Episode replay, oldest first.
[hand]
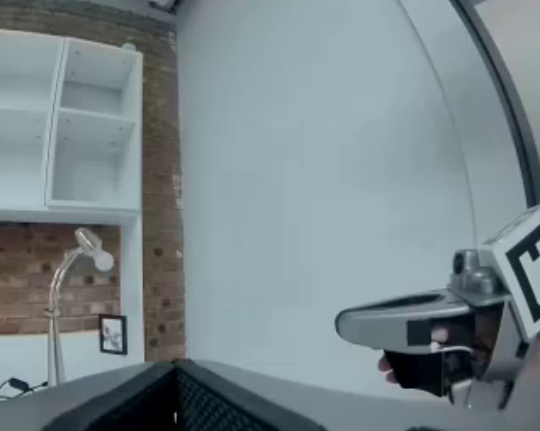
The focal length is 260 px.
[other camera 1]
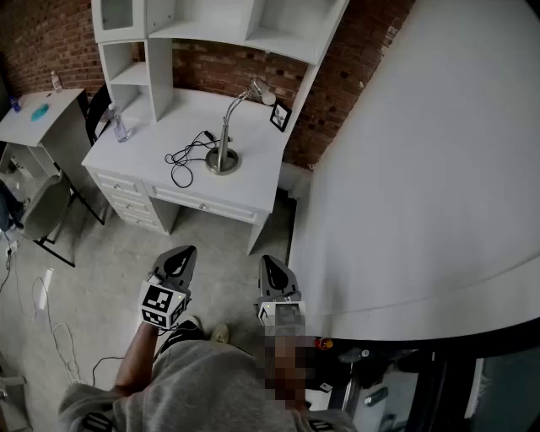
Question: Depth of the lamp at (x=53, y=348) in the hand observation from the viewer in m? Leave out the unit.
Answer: 0.36

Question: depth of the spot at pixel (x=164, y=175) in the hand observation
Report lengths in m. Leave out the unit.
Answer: 1.13

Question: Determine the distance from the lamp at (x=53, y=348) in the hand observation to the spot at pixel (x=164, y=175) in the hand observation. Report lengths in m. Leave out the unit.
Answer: 0.91

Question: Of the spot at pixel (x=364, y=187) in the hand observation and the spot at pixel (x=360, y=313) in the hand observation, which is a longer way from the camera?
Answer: spot at pixel (x=364, y=187) in the hand observation

